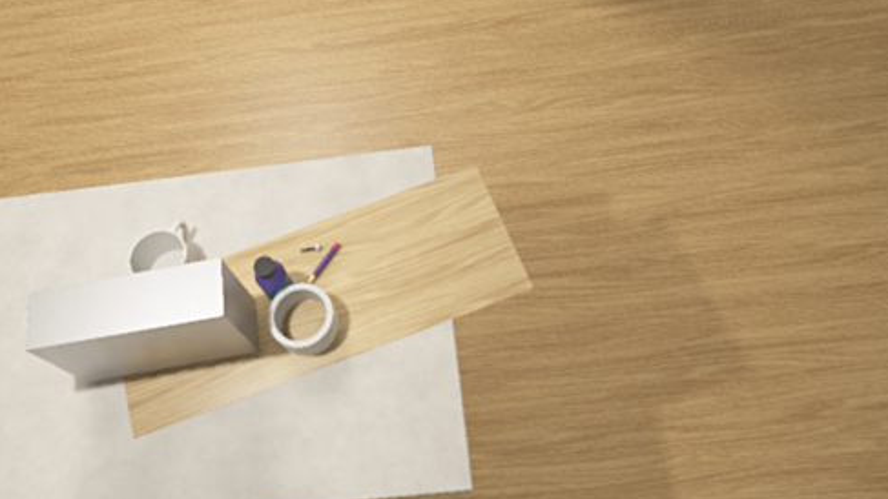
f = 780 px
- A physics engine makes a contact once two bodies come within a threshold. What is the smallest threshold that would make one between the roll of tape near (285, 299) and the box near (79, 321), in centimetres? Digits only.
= 2.7
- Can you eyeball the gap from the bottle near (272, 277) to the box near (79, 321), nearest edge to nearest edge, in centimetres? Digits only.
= 1.8
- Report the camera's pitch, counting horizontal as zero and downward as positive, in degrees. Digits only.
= 68
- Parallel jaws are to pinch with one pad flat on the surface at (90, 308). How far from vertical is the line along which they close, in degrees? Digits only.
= 0
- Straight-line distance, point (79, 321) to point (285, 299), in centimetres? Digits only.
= 27.5
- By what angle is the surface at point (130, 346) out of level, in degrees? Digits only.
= 90
